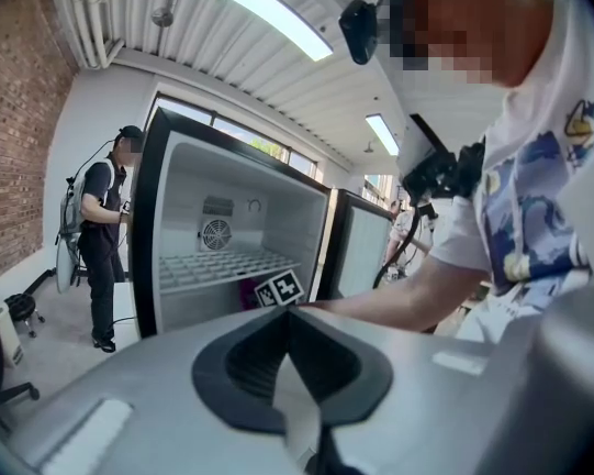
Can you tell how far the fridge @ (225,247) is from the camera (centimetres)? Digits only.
41.7

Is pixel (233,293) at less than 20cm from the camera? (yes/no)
No.

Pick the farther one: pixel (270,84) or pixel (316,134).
pixel (316,134)

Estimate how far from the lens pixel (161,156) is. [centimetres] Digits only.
11.9

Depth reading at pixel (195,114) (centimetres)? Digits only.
179.0

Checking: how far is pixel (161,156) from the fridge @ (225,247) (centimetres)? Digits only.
32.2

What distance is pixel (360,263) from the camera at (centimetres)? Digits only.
50.6

